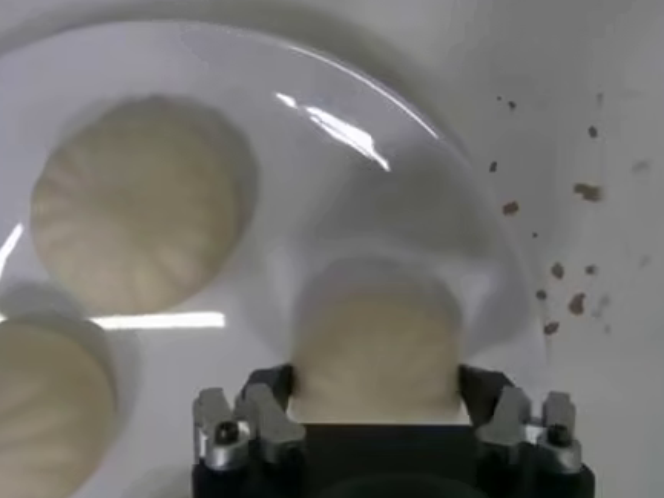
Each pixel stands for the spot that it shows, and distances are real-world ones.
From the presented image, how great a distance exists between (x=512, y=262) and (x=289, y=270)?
0.334 feet

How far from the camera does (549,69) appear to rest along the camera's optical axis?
0.236 meters

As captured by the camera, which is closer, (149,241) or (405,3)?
(149,241)

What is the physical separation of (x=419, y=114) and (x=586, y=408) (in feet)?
0.555

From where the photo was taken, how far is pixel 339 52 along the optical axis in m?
0.231

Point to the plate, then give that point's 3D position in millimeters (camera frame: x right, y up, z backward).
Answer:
(378, 158), at (20, 39, -219)

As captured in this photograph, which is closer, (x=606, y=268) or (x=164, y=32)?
(x=164, y=32)

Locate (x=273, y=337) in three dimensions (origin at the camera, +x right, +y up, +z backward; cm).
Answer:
(-2.7, -4.1, -23.4)

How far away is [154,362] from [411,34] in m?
0.192

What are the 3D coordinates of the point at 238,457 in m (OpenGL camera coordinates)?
(-0.027, -0.060, -0.145)

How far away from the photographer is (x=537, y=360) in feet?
0.751

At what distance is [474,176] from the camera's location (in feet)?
0.707

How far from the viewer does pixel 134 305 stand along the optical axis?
213mm

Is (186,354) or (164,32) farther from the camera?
(186,354)

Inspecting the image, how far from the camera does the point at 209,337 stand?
233 mm

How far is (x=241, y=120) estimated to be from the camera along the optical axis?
0.709ft

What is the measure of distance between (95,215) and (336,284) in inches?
4.10

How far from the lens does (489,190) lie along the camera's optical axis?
23.8 cm
